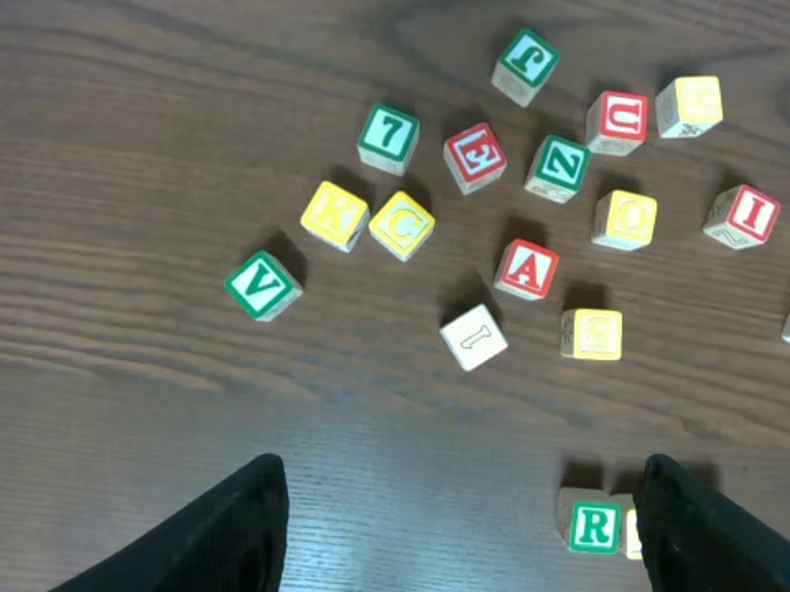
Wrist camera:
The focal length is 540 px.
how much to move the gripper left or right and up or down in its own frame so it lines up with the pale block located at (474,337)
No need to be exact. Move 1 cm right and 9 cm down.
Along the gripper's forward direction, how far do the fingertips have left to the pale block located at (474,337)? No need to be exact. Looks like 21 cm.
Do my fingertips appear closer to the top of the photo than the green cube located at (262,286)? No.
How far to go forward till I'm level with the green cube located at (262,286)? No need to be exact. 21 cm from the fingertips.
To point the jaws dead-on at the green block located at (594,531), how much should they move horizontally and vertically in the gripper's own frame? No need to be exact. It's 8 cm right and 19 cm down.
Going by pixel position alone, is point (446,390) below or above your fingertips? Point (446,390) appears above the fingertips in the frame.
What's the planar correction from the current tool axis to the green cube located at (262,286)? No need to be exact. Go 11 cm left and 6 cm down.
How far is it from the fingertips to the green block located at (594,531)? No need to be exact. Close to 26 cm.
